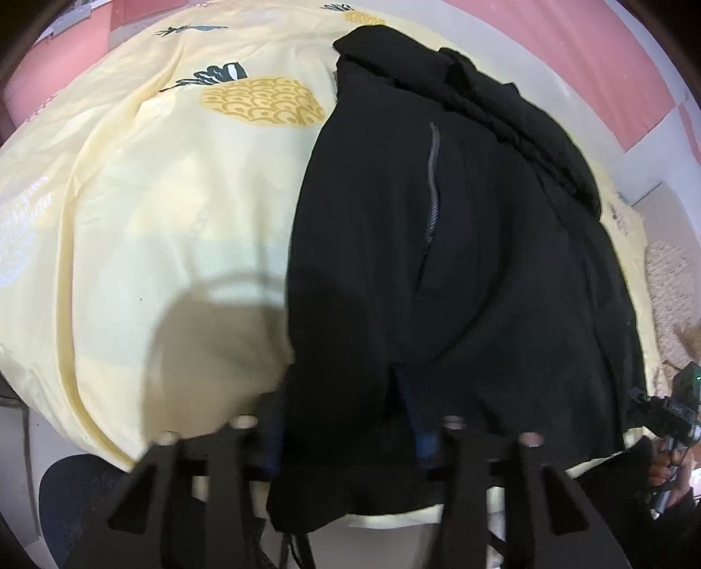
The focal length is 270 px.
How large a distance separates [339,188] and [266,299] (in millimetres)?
69

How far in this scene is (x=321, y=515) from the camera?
76mm

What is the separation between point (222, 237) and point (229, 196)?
0.027 m

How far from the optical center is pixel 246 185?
130mm

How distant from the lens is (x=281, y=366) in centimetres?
10.7

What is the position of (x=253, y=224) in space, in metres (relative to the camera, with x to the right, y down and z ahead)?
(-0.047, -0.038, 0.124)

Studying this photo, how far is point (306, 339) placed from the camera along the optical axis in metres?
0.103

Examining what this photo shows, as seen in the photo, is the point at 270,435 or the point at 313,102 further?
the point at 313,102

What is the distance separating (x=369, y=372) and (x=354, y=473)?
41mm

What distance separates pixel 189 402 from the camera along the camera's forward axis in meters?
0.090

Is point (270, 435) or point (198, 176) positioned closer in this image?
point (270, 435)

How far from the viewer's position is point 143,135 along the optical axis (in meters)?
0.122

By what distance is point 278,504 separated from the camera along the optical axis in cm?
7.7

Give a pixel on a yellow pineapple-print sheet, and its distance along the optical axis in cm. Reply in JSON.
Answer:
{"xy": [153, 196], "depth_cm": 11.1}

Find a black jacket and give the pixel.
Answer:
(439, 271)

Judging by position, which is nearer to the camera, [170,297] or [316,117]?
[170,297]

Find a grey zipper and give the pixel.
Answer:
(433, 184)

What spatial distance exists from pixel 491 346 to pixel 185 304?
15.3cm

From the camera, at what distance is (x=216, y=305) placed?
0.349ft

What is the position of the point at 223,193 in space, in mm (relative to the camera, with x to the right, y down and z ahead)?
(-66, -57, 125)
